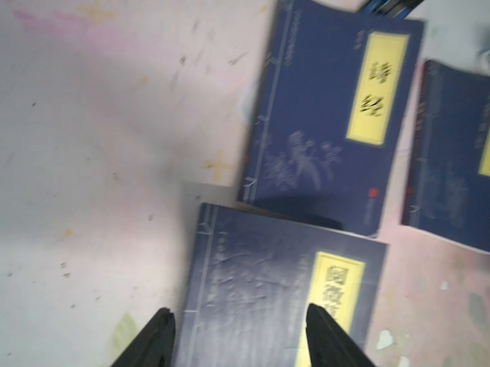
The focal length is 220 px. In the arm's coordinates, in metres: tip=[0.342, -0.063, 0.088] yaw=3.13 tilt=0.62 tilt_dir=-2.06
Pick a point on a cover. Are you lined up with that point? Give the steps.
Cover: pixel (342, 58)
Spot straight below the gripper: (212, 268)
Error right in the picture ~ 0.116 m
Error up in the picture ~ 0.166 m
Picture right, in the arm's axes = (cos(yaw), sin(yaw)) = (cos(3.13), sin(3.13)) = (-1.000, 0.012)
Picture up, in the arm's axes = (-sin(yaw), cos(yaw)) = (-0.012, -1.000)
Move = error right * picture right + error up * picture up = 0.116 * (-1.000, 0.012) + 0.166 * (-0.012, -1.000) = (-0.118, -0.165) m
Goal = tip + move = (0.342, -0.063) + (-0.118, -0.165) = (0.224, -0.228) m
Length of the move = sqrt((-0.118)**2 + (-0.165)**2) = 0.203 m
Lined up (within 0.02 m)? 0.203 >= 0.02, so no
